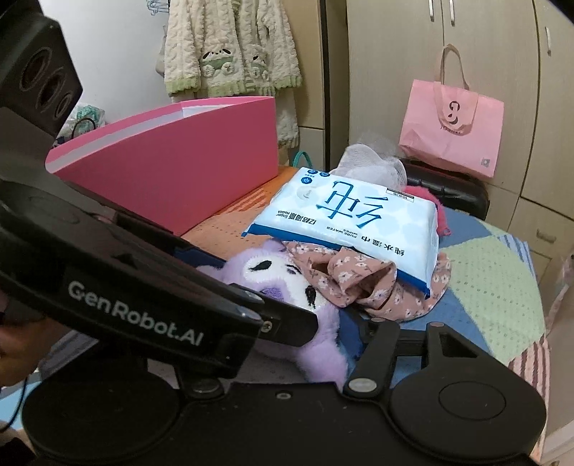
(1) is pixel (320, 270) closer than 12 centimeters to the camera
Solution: nope
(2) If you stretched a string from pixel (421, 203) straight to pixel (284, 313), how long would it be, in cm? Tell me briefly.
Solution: Somewhere around 12.5 centimeters.
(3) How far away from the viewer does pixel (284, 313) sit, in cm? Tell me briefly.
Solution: Approximately 10.7 centimeters.
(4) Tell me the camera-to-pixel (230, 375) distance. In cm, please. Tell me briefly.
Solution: Looks like 7.3 centimeters.
